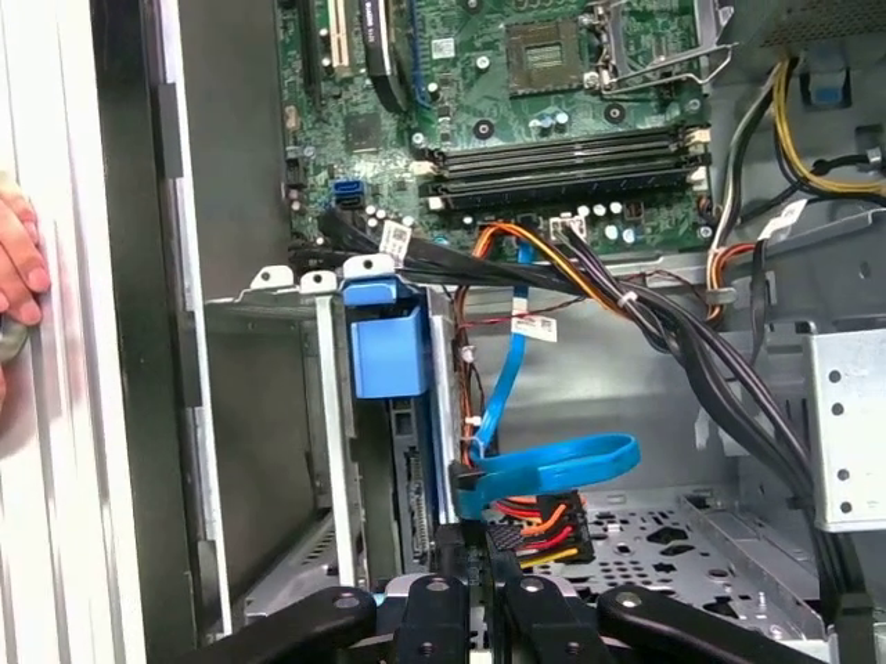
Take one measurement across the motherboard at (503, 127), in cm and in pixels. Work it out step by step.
Physical span ~ 24.2 cm
Edges: (285, 127), (705, 127)
Span in pixels = 705 - 285 = 420 px
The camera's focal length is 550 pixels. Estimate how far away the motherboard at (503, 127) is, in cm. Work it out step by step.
Depth = focal length * physical span / span in pixels = 550 * 24.2 / 420 = 31.7 cm
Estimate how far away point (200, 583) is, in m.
0.180
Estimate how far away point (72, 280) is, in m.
0.371
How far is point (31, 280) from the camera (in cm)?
36.1
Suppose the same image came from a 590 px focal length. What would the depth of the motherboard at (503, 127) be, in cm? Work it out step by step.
Depth = focal length * physical span / span in pixels = 590 * 24.2 / 420 = 34.0 cm
